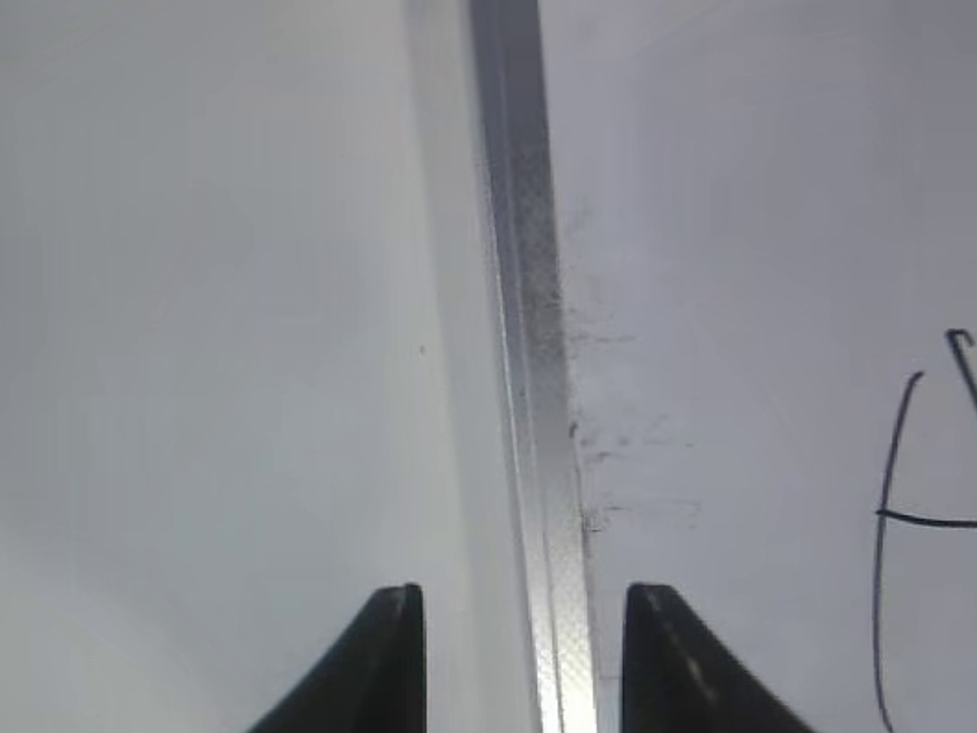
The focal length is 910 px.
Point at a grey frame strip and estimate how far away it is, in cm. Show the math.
Position in the image: (554, 591)
Opposite edges: (514, 445), (571, 440)
Apparent span = sqrt((571 - 514)^2 + (445 - 440)^2) = 57 px
Physical span ≈ 1.6 cm
Depth = focal length * physical span / apparent span = 910 * 1.6 / 57 = 25.5 cm
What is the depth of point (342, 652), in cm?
9.6
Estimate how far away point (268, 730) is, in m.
0.08
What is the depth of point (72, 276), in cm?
23.5
